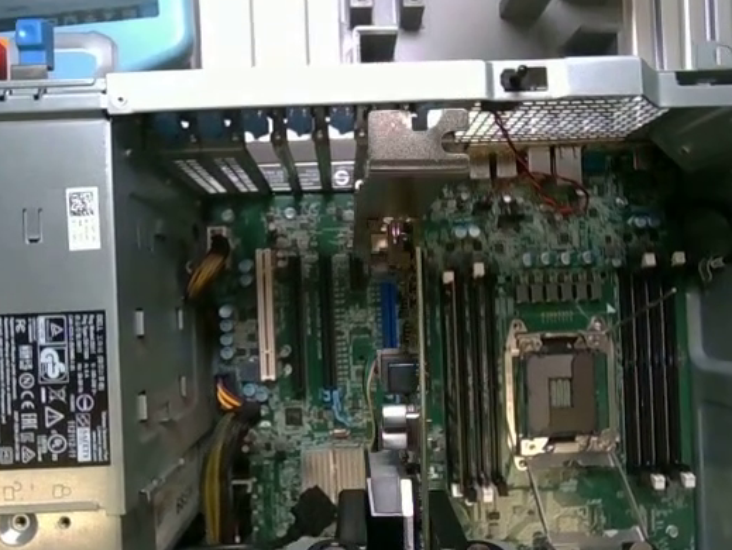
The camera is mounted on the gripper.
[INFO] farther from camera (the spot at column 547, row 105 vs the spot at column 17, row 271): The spot at column 547, row 105
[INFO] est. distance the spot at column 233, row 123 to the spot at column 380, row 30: 15cm
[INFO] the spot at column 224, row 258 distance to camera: 31cm
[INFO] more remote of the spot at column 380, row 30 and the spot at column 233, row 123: The spot at column 380, row 30
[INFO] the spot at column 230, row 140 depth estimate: 27cm
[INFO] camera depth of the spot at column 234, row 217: 38cm
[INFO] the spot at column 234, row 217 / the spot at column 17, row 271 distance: 17cm
